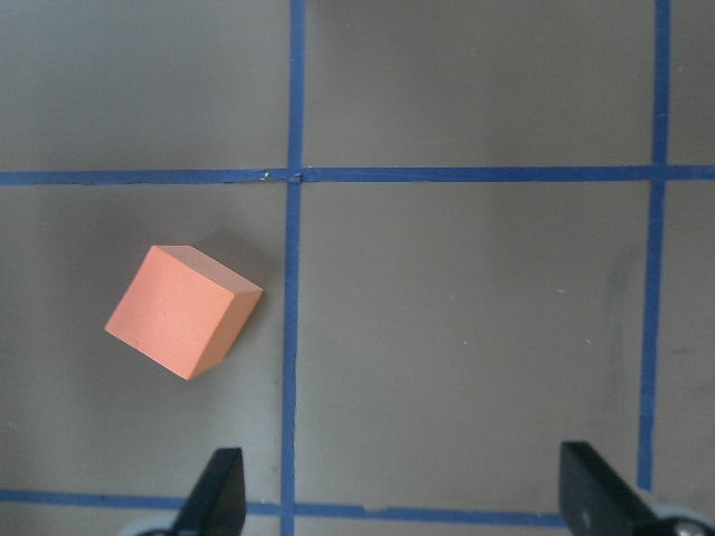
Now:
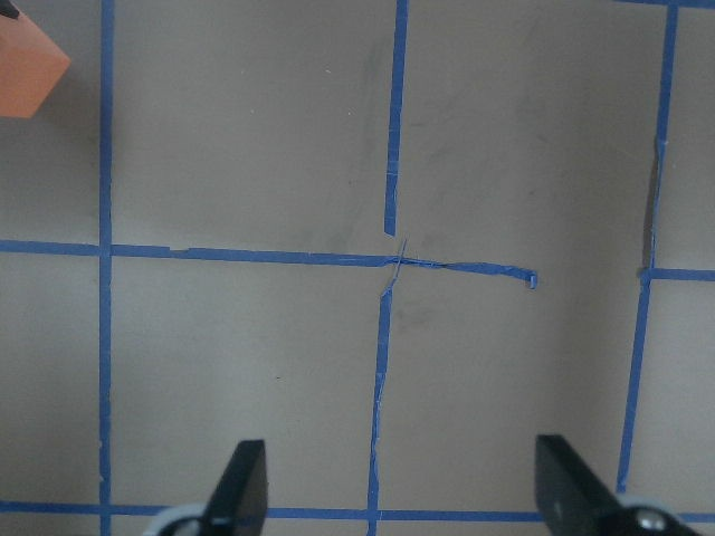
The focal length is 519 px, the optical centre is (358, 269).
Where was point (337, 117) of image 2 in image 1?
[574, 346]
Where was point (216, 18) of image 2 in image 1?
[420, 234]
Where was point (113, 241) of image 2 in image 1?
[295, 498]
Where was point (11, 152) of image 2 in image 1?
[182, 397]
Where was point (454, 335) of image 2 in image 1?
out of view
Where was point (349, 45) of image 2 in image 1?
[587, 257]
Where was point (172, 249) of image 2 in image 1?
[367, 509]
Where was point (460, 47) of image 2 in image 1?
out of view
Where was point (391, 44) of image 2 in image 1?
[642, 253]
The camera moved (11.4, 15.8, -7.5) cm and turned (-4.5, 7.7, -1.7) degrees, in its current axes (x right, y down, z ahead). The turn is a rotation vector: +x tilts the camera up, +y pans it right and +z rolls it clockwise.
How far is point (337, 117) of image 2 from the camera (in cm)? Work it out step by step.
In image 1: (574, 346)
Lens distortion: small
Corrected for the turn = (574, 346) rotated by (4.5, -7.7, 1.7) degrees = (493, 307)
Parallax in y = 307 − 117 = 190 px
Pixels from centre = 307 − 269 = 38 px
Depth = (focal length × move down − pixels from centre × move ahead) ÷ parallax = (519 × 15.8 − 38 × (-7.5)) ÷ 190 = (8200.2 − (-285)) ÷ 190 = 8485.2 ÷ 190 = 44.7 cm
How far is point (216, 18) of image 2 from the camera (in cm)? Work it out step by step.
In image 1: (420, 234)
Lens distortion: small
Corrected for the turn = (420, 234) rotated by (4.5, -7.7, 1.7) degrees = (352, 194)
Parallax in y = 194 − 18 = 176 px
Pixels from centre = 194 − 269 = -75 px
Depth = (focal length × move down − pixels from centre × move ahead) ÷ parallax = (519 × 15.8 − (-75) × (-7.5)) ÷ 176 = (8200.2 − 562.5) ÷ 176 = 7637.7 ÷ 176 = 43.4 cm
